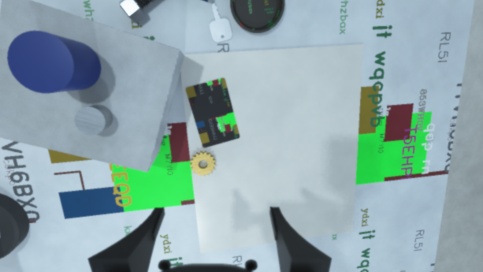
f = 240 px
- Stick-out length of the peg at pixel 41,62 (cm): 5.2 centimeters
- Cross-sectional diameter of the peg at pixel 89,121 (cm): 2.6 centimeters
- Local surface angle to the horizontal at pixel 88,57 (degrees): 90°
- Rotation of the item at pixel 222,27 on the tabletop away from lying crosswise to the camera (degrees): 75°
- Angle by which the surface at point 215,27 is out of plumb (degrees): 90°
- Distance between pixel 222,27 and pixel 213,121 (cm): 12.2 centimeters
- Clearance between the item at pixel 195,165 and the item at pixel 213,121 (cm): 0.4 centimeters
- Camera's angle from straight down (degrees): 17°
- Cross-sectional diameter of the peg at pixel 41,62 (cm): 4.5 centimeters
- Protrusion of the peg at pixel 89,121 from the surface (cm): 2.0 centimeters
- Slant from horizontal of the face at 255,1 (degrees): 0°
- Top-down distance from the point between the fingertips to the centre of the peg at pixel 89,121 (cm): 11.8 centimeters
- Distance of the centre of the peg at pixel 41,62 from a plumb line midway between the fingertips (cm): 15.5 centimeters
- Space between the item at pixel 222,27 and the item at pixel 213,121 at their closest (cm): 4.5 centimeters
